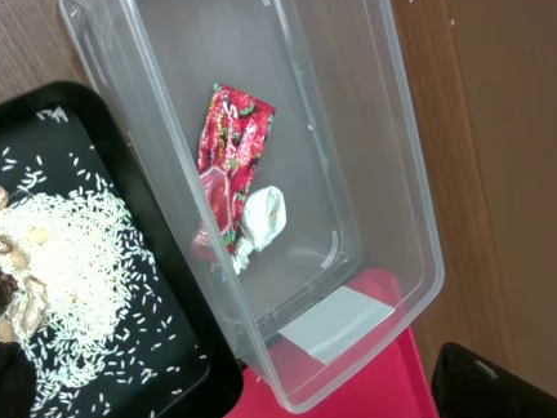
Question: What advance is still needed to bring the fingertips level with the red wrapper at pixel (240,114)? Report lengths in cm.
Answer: 26.4 cm

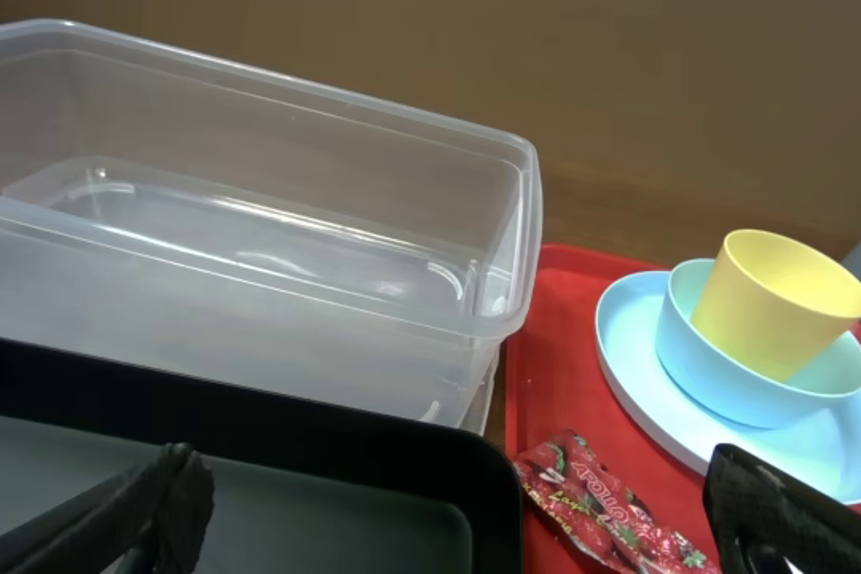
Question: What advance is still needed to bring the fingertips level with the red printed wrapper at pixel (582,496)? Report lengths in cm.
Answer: 10.3 cm

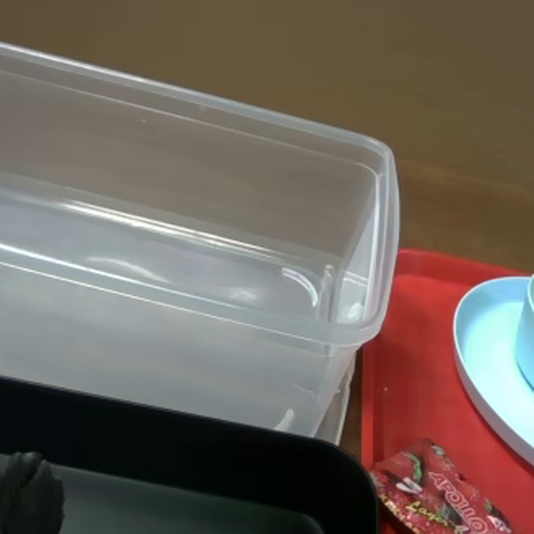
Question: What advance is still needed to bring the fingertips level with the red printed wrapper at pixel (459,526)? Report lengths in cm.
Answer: 9.7 cm

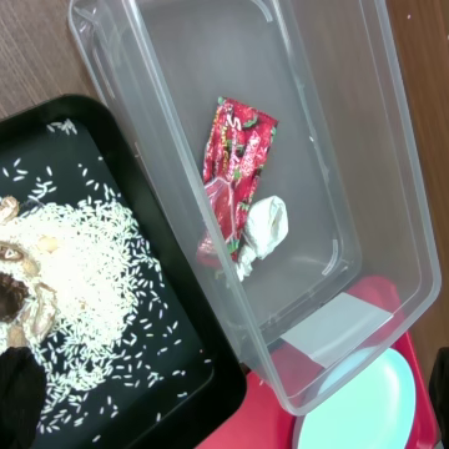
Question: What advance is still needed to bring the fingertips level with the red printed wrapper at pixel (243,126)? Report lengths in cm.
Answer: 26.4 cm

